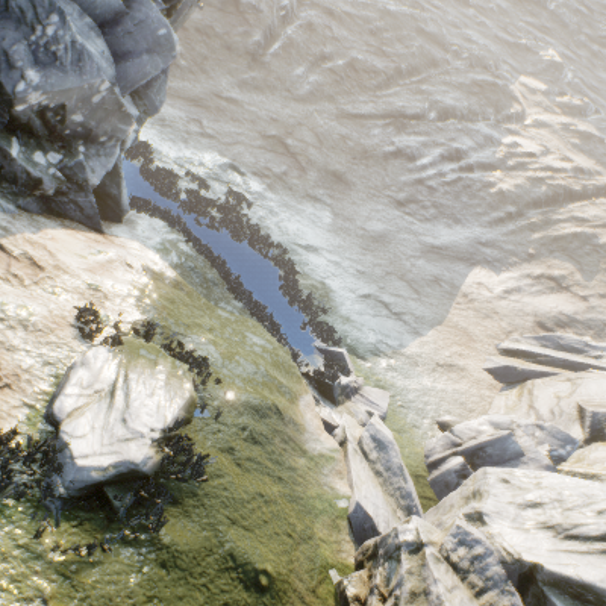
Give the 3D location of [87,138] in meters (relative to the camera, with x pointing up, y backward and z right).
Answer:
(4.00, -13.13, -5.32)

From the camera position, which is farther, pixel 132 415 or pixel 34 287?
pixel 34 287

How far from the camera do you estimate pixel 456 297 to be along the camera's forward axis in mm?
25741

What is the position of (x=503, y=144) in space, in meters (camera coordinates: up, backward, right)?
(12.75, -40.00, 16.57)

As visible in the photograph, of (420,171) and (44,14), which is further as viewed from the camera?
(420,171)

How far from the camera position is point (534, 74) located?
58100 mm

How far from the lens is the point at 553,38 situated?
2752 inches

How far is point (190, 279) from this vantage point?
50.8ft

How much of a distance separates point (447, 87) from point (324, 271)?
29.2 meters

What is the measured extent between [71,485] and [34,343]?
2840 mm

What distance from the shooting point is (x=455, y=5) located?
6097cm

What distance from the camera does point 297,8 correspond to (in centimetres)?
4127

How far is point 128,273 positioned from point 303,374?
593 centimetres

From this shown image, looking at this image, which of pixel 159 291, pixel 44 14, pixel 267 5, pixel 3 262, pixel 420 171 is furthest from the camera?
pixel 267 5

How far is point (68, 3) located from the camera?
1362 centimetres

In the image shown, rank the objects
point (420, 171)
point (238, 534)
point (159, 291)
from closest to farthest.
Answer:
point (238, 534) < point (159, 291) < point (420, 171)

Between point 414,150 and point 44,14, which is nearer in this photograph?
point 44,14

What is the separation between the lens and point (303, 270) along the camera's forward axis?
22011mm

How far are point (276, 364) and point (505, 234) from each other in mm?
23953

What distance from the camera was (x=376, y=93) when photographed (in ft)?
129

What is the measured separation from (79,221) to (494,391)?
16486mm

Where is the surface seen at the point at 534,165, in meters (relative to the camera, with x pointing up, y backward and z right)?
(10.87, -39.01, 18.75)

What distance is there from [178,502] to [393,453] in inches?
270
